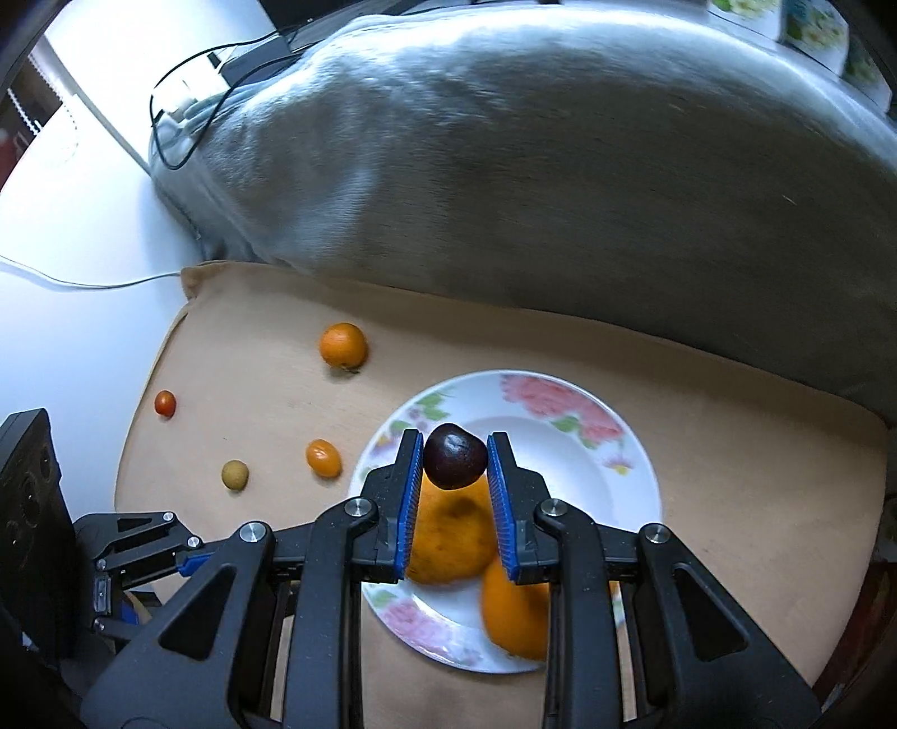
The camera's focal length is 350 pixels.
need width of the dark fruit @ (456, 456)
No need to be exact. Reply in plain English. Approximately 2 cm.
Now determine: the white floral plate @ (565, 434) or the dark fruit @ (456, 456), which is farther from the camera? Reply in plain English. The white floral plate sits farther back.
